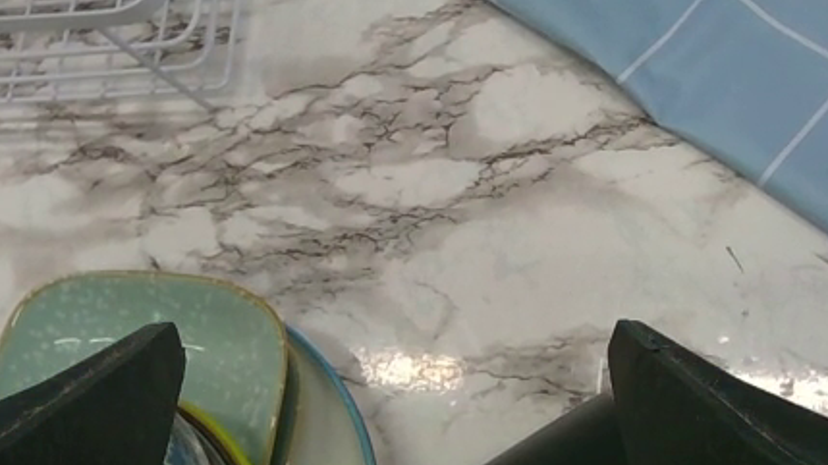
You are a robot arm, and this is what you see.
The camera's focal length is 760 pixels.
> Which way — right or left — should the gripper move to line up with the mint-green rounded-square plate at 234,340?
Left.
> What's the sideways direction that gets the gripper clear of the blue checked cloth at 718,31?
Left.
> Assess: does a 20 cm forward motion of the gripper take the fingertips past the mint-green rounded-square plate at 234,340? Return a boolean.
True
> Which vertical direction in the frame gets the blue checked cloth at 718,31 over to the mint-green rounded-square plate at 234,340?
Down.
